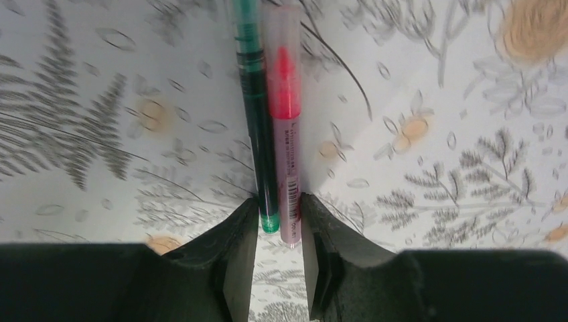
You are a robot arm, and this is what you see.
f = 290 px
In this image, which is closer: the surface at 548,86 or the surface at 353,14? The surface at 353,14
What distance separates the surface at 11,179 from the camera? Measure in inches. ~4.9 in
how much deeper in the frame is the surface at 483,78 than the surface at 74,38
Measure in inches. ~1.2 in
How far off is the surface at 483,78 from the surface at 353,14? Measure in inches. ~2.7 in
